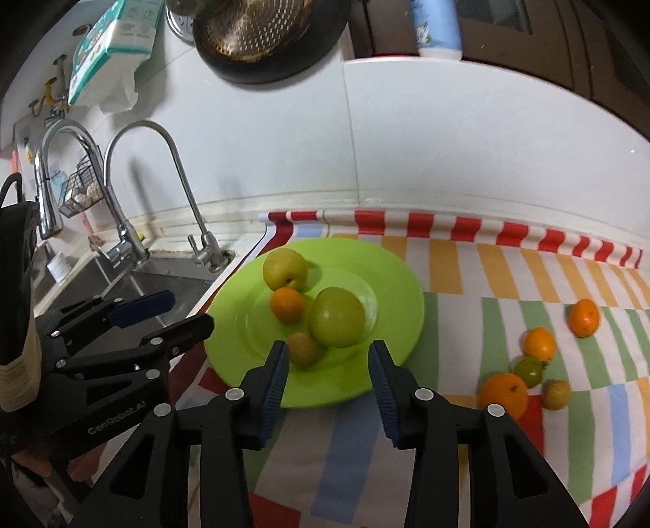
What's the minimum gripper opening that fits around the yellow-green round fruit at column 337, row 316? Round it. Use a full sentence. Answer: The yellow-green round fruit at column 337, row 316 measures 2 inches across.
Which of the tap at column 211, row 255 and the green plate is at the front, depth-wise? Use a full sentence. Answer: Between the green plate and the tap at column 211, row 255, the nearer to the camera turns out to be the green plate.
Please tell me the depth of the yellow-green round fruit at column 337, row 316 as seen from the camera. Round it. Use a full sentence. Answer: Measured from the camera, the yellow-green round fruit at column 337, row 316 is 7 inches away.
